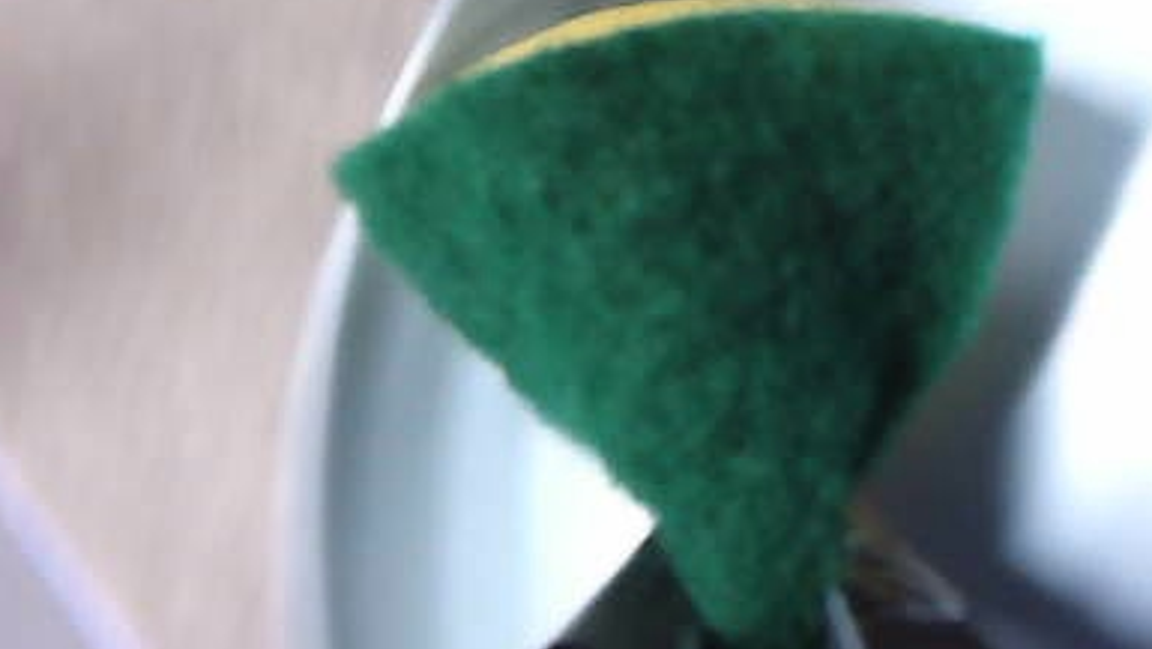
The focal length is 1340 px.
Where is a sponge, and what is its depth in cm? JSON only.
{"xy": [716, 219], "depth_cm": 10.3}
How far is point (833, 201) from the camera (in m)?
0.11
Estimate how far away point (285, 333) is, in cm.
31.2
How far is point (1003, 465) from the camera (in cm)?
18.8
